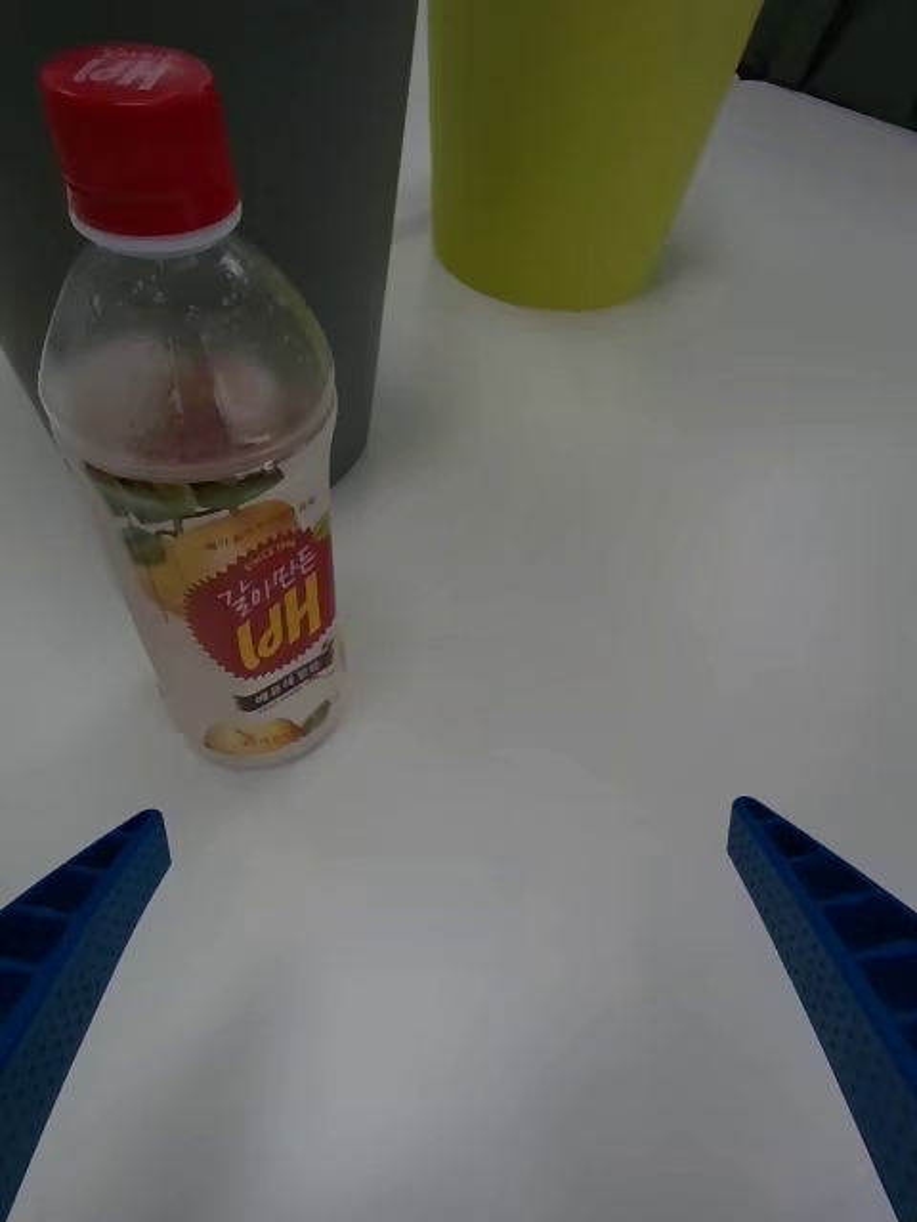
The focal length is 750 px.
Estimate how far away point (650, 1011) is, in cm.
25.0
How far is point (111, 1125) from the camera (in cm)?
21.8
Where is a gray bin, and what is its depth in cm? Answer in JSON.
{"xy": [323, 115], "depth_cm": 22.2}
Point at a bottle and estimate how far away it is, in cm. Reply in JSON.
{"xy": [203, 440], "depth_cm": 16.2}
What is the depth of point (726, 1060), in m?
0.243
